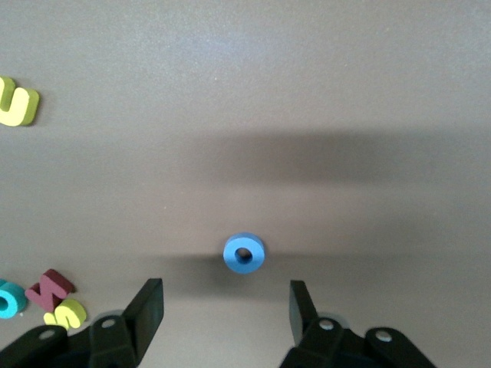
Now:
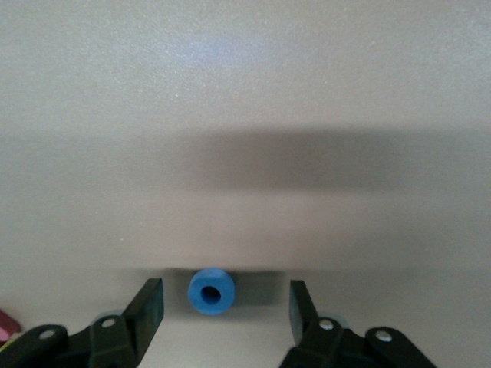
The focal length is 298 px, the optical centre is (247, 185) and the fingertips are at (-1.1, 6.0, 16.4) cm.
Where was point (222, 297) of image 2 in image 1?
[253, 258]
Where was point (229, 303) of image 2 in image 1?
[258, 266]
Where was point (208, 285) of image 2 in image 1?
[241, 246]
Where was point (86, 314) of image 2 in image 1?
[128, 289]
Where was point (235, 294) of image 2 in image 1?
[264, 257]
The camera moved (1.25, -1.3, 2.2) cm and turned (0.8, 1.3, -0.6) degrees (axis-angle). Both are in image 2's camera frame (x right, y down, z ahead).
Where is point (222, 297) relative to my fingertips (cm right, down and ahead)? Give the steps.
Same point in image 1: (253, 258)
Lens distortion: small
Without the rotation = (253, 258) rotated by (-0.8, -1.3, 0.6) degrees = (245, 262)
Parallax in y = 262 − 297 = -35 px
Pixels from centre = 262 − 185 = 77 px
Depth = (focal length × move down − pixels from centre × move ahead) ÷ parallax = (298 × (-1.3) − 77 × 2.2) ÷ (-35) = (-387.4 − 169.4) ÷ (-35) = -556.8 ÷ (-35) = 15.9 cm
Right of the camera = (x − centre x) × depth ÷ focal length = (222 − 247) × 15.9 ÷ 298 = -1.3 cm
Down from the camera = (y − centre y) × depth ÷ focal length = (297 − 185) × 15.9 ÷ 298 = 6.0 cm
Offset = (right, down, depth) − fingertips = (-1.3, 6.0, 15.9) − (-1.1, 6.0, 16.4) = (-0.2, 0.0, -0.5) cm
Between the fingers? yes
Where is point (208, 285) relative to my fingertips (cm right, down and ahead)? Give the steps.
Same point in image 1: (241, 246)
Lens distortion: small
Without the rotation = (241, 246) rotated by (-0.8, -1.3, 0.6) degrees = (234, 250)
Parallax in y = 250 − 285 = -35 px
Pixels from centre = 250 − 185 = 65 px
Depth = (focal length × move down − pixels from centre × move ahead) ÷ parallax = (298 × (-1.3) − 65 × 2.2) ÷ (-35) = (-387.4 − 143) ÷ (-35) = -530.4 ÷ (-35) = 15.2 cm
Right of the camera = (x − centre x) × depth ÷ focal length = (208 − 247) × 15.2 ÷ 298 = -2.0 cm
Down from the camera = (y − centre y) × depth ÷ focal length = (285 − 185) × 15.2 ÷ 298 = 5.1 cm
Offset = (right, down, depth) − fingertips = (-2.0, 5.1, 15.2) − (-1.1, 6.0, 16.4) = (-0.9, -0.9, -1.2) cm
Between the fingers? maybe
